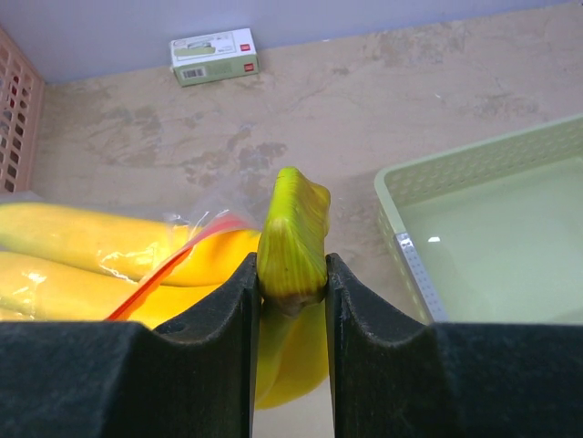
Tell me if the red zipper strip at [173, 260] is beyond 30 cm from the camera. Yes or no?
no
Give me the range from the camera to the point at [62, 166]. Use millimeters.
442 mm
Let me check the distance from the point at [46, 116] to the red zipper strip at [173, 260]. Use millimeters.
449 mm
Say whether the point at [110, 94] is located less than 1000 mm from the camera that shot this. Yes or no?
yes
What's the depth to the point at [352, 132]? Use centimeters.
45.2 cm
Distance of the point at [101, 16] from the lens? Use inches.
17.7 in
